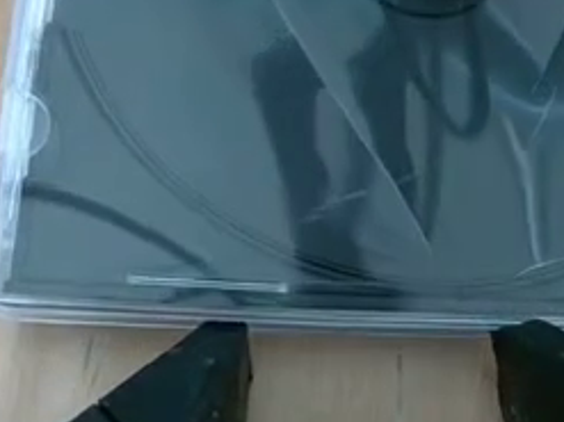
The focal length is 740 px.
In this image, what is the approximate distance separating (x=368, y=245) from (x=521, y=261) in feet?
0.069

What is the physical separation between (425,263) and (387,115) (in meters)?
0.022

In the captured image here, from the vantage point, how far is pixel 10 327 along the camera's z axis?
97 millimetres

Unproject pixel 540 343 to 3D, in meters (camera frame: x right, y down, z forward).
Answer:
(0.033, 0.017, 0.092)

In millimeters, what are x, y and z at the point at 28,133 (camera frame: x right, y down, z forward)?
(-36, -11, 105)

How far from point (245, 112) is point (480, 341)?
4.6cm

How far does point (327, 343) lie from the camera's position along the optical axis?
97 millimetres

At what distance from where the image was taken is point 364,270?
10.0cm

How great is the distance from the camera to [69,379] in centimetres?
9.4

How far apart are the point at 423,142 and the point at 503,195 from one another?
1.3cm

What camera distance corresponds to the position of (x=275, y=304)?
0.098 metres

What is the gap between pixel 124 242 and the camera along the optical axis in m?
0.101

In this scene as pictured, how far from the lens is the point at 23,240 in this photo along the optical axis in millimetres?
100

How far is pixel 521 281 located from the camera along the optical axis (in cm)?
10.0

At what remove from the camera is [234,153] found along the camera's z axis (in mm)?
105

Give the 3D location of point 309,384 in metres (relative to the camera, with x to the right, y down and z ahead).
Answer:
(0.004, 0.022, 0.095)

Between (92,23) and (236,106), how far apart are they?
0.025 metres

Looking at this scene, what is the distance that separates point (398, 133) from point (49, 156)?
0.162ft
